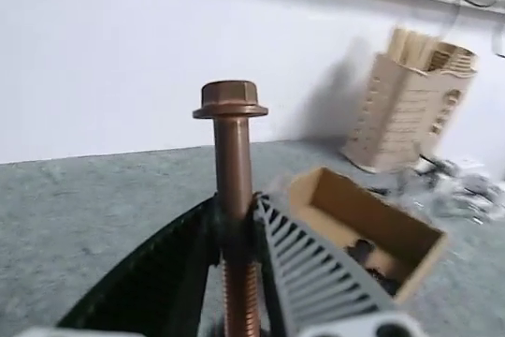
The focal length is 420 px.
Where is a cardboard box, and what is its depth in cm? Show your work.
Location: (342, 211)
Edges: (309, 173), (427, 273)
Span in the image = √((427 - 309)² + (273 - 173)²) = 155 px
Real span ≈ 15.6 cm
Depth = focal length × real span / span in the image = 420 × 15.6 / 155 = 42.3 cm
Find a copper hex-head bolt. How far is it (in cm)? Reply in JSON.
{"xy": [230, 102], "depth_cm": 11.2}
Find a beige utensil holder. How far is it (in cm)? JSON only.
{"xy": [409, 103], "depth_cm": 55.5}
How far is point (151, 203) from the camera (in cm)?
42.9
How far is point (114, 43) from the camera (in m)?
0.442
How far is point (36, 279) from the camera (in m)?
0.313
